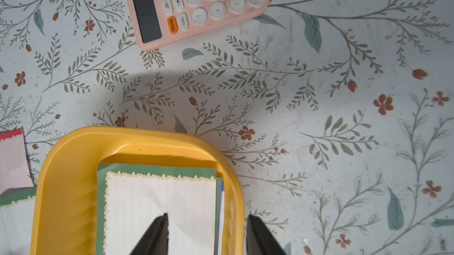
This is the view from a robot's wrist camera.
Which sideways move, left or right, gets the gripper away from the yellow storage box at pixel column 64, row 193?
Right
Determine whether a 20cm forward translation of the gripper leaves the fingertips short of the point level with the yellow storage box at pixel column 64, row 193.
No
